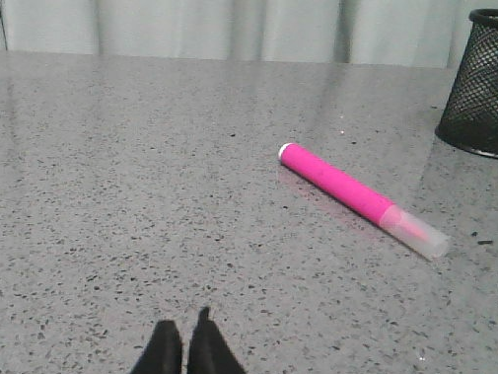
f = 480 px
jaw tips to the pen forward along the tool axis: 16.6 cm
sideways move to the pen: right 11.0 cm
